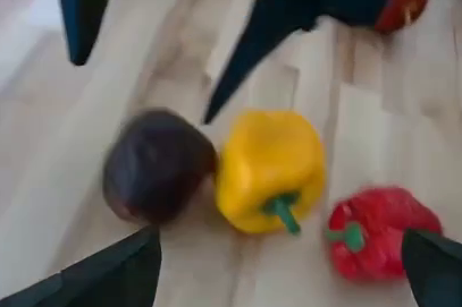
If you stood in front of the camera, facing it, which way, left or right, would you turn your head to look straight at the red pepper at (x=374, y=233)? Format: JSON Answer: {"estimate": "left"}
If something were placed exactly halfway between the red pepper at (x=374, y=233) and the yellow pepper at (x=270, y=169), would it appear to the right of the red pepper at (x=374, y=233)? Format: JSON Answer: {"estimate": "no"}
